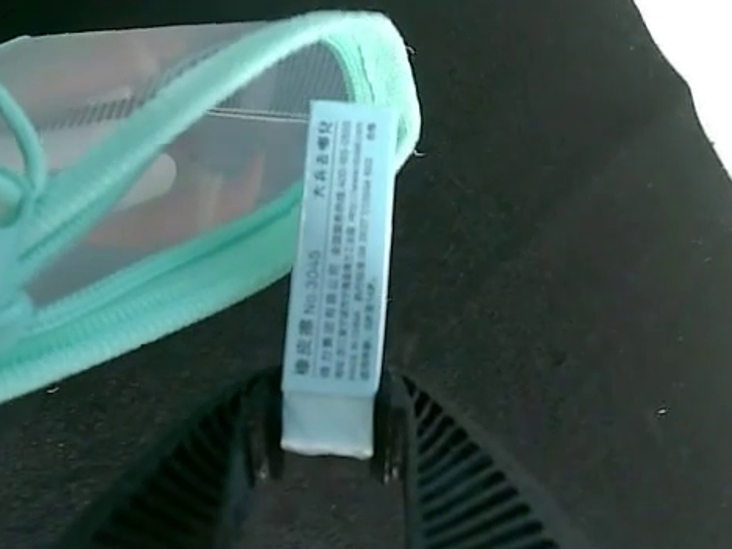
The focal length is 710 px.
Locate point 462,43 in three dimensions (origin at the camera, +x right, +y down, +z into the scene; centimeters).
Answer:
(5.6, -13.6, 41.5)

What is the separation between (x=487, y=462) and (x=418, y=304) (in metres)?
0.268

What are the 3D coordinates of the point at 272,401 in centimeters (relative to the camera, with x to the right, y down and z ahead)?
(-1.6, 2.2, 12.3)

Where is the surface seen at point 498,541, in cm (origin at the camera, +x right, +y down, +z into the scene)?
(1.7, 3.5, 9.4)

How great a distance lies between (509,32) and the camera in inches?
16.70

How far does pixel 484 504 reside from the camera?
0.327ft

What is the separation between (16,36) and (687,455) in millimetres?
429

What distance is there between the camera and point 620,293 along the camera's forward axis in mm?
435

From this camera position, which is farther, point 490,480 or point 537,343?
point 537,343

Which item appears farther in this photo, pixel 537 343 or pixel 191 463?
pixel 537 343

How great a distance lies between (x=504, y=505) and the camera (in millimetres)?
99

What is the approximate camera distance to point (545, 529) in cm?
9.5

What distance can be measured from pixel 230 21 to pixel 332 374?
26.8cm

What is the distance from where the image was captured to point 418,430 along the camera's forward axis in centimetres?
11.5

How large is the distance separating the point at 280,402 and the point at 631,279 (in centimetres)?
36.0

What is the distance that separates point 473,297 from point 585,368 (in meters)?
0.086

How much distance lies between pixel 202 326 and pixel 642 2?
0.352 m

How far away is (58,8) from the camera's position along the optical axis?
296 mm

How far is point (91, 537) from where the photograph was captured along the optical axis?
87 millimetres

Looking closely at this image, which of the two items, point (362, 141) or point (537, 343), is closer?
point (362, 141)

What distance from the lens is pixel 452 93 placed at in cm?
40.1
